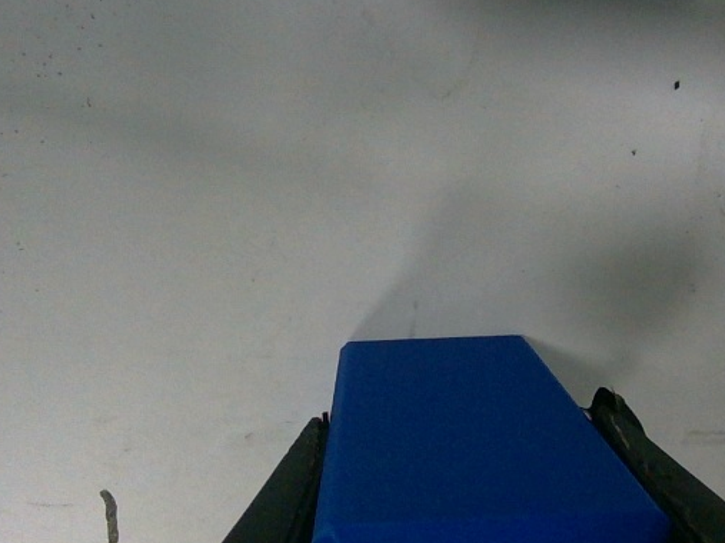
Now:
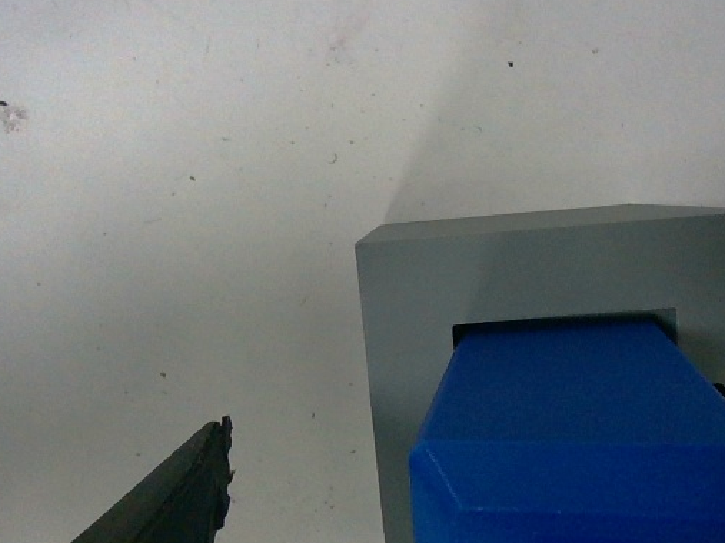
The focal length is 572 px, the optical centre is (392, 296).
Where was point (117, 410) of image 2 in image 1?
out of view
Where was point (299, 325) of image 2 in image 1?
out of view
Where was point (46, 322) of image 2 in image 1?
out of view
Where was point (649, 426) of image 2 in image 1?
on the gripper
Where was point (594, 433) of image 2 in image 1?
on the gripper
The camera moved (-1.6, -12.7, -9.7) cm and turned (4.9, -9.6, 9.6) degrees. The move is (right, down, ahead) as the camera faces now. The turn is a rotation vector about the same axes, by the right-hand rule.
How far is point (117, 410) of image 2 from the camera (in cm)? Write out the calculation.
Match in image 1: out of view, so can't triangulate
Estimated depth ≈ 21.9 cm
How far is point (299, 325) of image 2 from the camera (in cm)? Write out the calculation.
Match in image 1: out of view, so can't triangulate
Estimated depth ≈ 21.1 cm
